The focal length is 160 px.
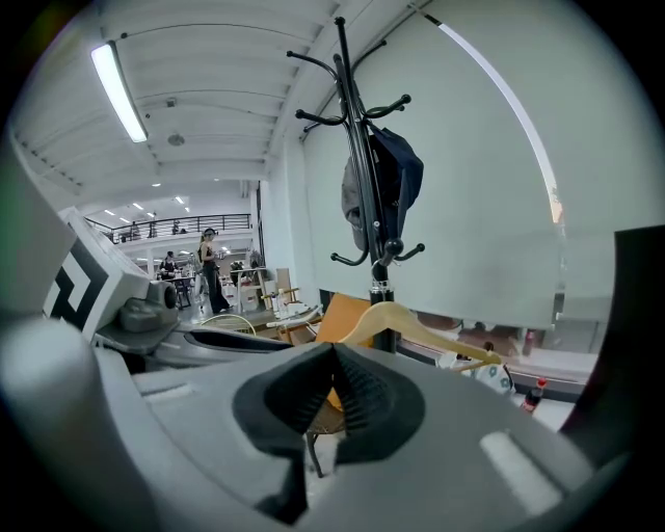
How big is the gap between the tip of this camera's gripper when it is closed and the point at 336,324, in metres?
0.720

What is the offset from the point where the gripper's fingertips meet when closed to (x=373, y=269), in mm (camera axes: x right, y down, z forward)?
(87, -45, 204)

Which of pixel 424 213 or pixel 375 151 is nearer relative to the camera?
pixel 375 151

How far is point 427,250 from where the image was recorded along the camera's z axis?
62.3 centimetres

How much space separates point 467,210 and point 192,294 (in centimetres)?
515.7

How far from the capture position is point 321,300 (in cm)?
172.3

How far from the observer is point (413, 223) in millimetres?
668

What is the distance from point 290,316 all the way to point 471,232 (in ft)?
3.591

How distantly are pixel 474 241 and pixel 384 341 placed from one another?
0.496m

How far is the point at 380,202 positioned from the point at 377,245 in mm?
88

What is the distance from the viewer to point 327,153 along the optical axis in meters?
1.222

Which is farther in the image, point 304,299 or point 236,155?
point 236,155

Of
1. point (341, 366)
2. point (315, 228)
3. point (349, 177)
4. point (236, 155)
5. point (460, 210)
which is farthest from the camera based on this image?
point (236, 155)

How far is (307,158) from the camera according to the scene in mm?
1592

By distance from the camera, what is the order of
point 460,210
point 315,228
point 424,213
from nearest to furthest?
point 460,210 < point 424,213 < point 315,228

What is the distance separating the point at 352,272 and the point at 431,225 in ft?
2.072

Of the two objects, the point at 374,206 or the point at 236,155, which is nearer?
the point at 374,206

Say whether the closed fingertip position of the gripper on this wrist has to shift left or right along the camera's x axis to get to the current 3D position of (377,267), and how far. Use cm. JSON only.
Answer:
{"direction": "right", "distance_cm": 9.3}

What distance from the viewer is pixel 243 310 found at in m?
2.542

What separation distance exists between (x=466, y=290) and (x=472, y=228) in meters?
0.235

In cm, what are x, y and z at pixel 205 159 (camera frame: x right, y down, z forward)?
(-217.5, -179.7, 190.6)

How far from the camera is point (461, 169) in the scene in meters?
0.444

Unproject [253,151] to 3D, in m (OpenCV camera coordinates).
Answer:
(-1.318, -1.867, 2.061)

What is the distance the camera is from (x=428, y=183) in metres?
0.571

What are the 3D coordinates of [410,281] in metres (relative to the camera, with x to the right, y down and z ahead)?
(0.368, 0.074, 0.707)

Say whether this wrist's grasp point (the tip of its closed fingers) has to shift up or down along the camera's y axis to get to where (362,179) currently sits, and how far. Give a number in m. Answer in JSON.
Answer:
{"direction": "up", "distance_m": 0.231}

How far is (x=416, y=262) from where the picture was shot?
2.220 ft
